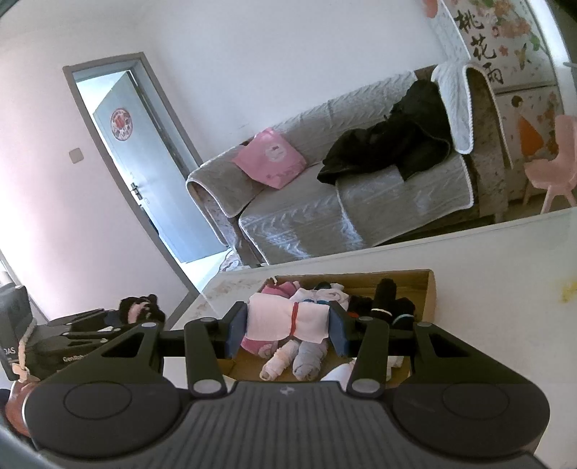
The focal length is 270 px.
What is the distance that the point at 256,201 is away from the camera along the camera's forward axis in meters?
1.56

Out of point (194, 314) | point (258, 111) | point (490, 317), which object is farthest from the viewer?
point (258, 111)

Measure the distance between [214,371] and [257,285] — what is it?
1.928ft

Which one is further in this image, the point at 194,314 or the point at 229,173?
the point at 229,173

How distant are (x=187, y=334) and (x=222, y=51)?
2.10 metres

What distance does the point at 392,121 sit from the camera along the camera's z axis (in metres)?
1.04

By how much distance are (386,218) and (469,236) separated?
70.7cm

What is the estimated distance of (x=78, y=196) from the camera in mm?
1199

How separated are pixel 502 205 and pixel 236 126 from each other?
180.4 centimetres

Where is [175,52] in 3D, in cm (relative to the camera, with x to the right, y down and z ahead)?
(-88.8, -156.9, 159.6)

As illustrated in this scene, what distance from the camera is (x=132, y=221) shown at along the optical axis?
4.951 ft

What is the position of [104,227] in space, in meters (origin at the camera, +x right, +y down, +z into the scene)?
(-1.093, -0.121, 1.338)

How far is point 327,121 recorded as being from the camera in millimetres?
1515

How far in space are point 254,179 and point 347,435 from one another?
161.8 cm

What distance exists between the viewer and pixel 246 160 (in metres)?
1.58

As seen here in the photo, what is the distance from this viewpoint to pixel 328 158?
50.47 inches

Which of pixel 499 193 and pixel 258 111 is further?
pixel 258 111

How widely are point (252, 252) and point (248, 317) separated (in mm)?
1486

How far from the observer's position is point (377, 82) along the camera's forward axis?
1.32 meters

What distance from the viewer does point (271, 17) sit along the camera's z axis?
4.266 ft

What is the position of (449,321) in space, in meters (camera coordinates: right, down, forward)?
(0.226, 0.102, 0.312)

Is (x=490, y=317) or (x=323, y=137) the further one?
(x=323, y=137)

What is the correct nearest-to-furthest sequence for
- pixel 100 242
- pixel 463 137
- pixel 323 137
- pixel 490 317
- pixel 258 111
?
1. pixel 490 317
2. pixel 463 137
3. pixel 100 242
4. pixel 323 137
5. pixel 258 111
